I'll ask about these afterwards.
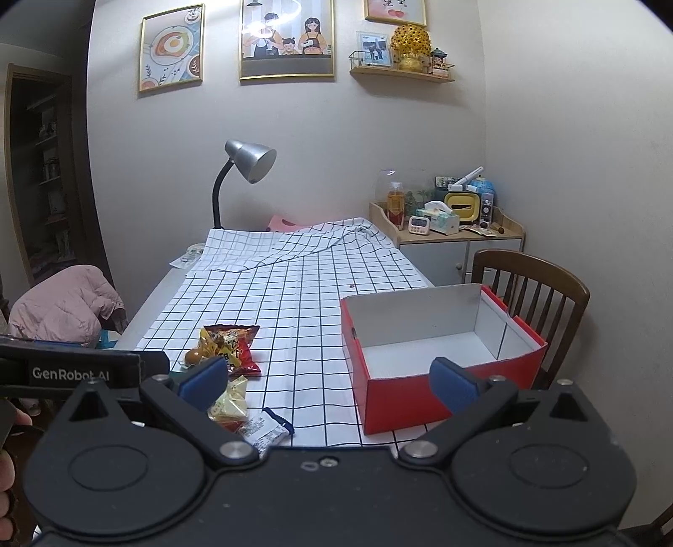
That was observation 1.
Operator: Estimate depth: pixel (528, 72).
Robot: 85.0 cm.
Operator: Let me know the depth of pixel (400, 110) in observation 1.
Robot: 118.1 cm.
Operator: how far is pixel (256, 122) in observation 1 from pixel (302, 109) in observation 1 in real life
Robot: 19.2 cm.
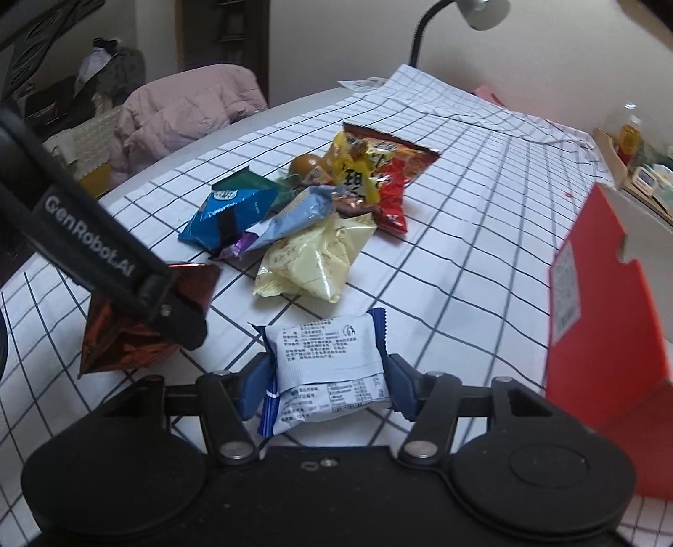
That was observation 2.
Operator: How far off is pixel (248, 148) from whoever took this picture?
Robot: 39.8 cm.
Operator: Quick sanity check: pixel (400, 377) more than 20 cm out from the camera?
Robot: No.
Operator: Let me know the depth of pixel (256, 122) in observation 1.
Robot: 112.2 cm.
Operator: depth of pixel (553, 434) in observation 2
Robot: 5.2 cm.
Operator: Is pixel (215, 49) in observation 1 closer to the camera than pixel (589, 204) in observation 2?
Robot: No.
